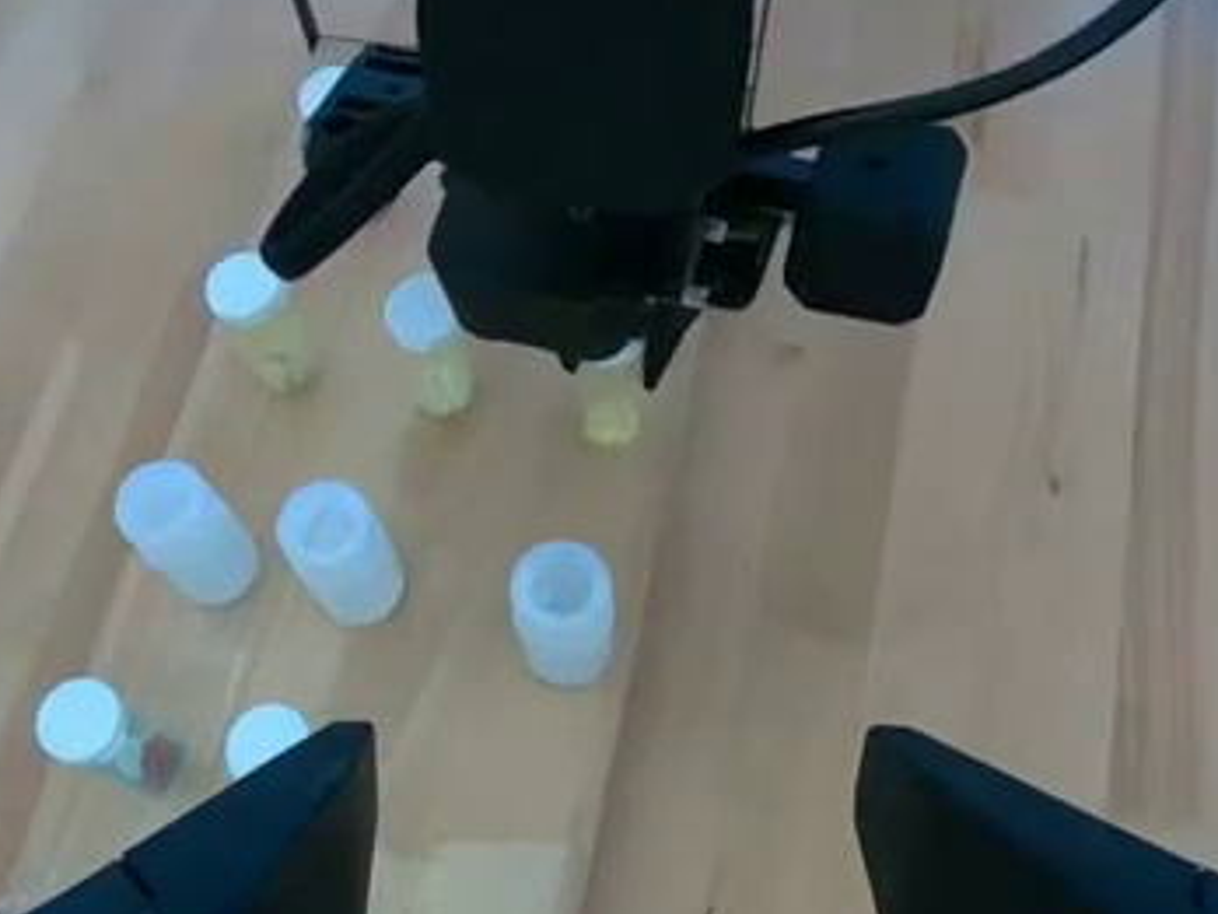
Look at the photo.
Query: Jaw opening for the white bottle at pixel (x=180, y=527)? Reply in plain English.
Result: 3.3 centimeters, roughly.
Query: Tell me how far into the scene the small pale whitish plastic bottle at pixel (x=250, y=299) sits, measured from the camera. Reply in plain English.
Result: I'd say 39.6 centimeters.
